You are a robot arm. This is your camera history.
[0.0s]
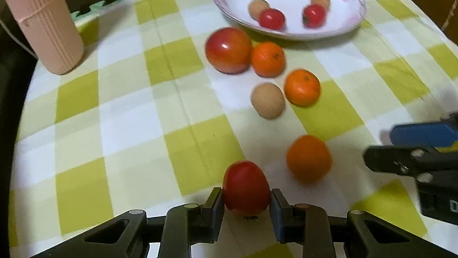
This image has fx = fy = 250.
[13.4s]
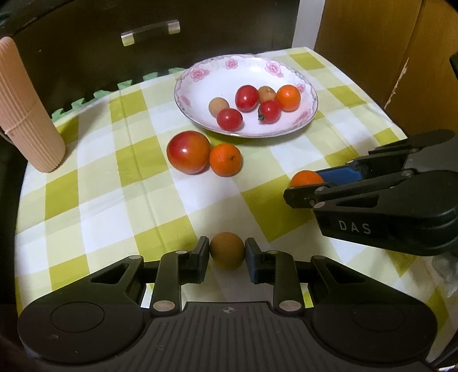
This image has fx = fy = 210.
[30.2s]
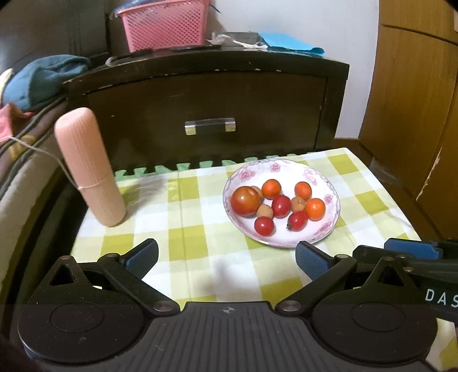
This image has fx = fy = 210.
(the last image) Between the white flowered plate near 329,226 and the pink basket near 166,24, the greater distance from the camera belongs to the pink basket.
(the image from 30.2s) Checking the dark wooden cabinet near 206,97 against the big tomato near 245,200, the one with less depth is the big tomato.
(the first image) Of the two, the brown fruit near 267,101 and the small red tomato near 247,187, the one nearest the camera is the small red tomato.
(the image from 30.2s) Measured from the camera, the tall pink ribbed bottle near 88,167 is 232 millimetres away.
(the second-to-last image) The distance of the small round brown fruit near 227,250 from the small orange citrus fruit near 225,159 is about 93 millimetres.
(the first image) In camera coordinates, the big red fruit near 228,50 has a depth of 211 millimetres.
